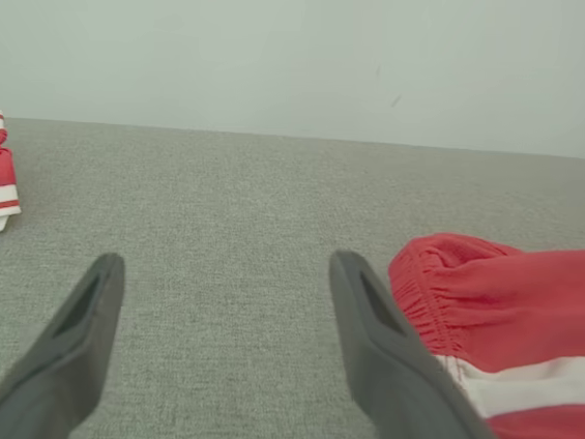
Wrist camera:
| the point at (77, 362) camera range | 7.8 centimeters |
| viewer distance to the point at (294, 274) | 29.2 centimeters |
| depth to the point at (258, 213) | 34.2 centimeters |
